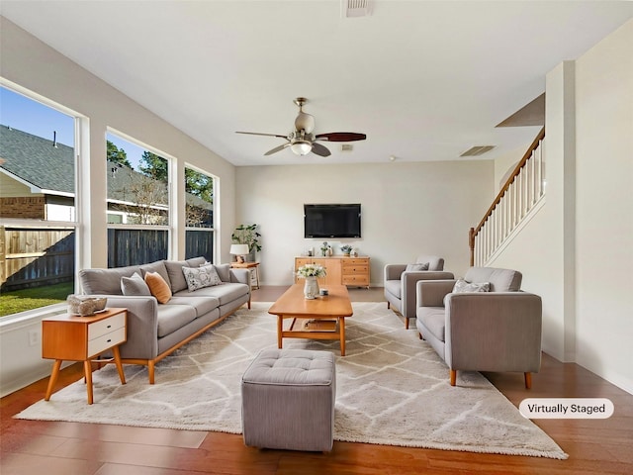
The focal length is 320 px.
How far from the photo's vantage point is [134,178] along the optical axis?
422 cm

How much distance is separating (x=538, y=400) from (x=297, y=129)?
3.39m

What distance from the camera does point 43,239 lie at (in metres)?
2.95

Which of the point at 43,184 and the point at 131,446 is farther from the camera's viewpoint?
the point at 43,184

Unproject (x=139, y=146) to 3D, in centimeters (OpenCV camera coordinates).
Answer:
(-239, -123, 431)

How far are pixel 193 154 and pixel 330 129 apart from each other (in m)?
2.46

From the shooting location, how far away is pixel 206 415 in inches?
84.4

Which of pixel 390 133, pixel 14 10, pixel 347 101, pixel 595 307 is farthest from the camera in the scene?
pixel 390 133

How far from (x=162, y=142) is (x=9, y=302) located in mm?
2757

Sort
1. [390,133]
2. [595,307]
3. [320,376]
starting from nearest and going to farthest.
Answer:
1. [320,376]
2. [595,307]
3. [390,133]

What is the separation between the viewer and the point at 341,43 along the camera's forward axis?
106 inches

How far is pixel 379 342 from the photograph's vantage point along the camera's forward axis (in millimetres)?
3537

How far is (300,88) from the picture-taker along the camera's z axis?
356cm

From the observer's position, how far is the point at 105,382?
2.62m

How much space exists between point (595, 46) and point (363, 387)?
354 centimetres

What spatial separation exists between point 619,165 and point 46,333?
15.0ft

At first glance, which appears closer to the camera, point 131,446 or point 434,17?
point 131,446

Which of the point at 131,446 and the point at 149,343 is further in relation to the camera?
the point at 149,343

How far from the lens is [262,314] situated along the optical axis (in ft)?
15.8

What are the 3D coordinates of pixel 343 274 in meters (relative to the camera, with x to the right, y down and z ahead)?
(0.59, 0.81, 6.91)

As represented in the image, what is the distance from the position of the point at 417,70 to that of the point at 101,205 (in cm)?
361

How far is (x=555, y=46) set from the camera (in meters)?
2.78

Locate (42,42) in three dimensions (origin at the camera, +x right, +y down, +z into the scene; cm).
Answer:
(-236, -168, 274)
